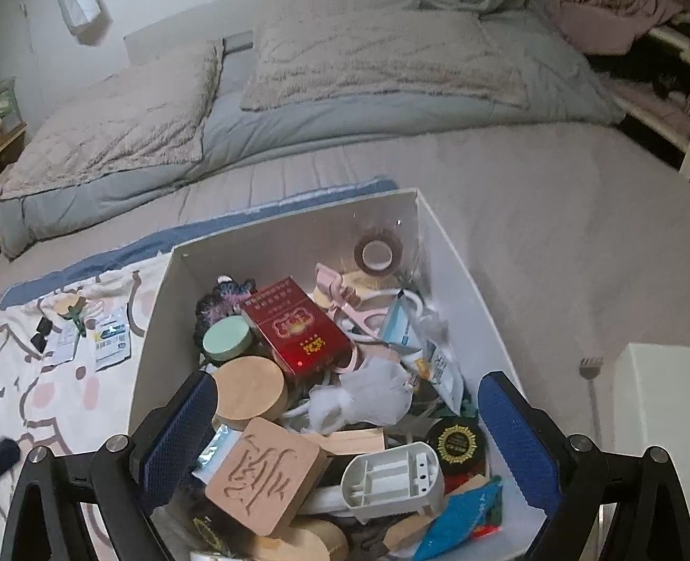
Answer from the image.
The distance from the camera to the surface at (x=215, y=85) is 0.70 metres.
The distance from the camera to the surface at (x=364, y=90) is 0.63 metres.
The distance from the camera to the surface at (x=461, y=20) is 0.66 metres.
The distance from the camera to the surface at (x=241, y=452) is 0.19 metres.
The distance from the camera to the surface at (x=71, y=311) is 0.39 metres.
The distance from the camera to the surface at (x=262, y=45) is 0.66 metres.
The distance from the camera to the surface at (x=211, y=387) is 0.10 metres.
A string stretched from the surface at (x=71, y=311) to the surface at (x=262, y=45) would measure 0.74 metres.
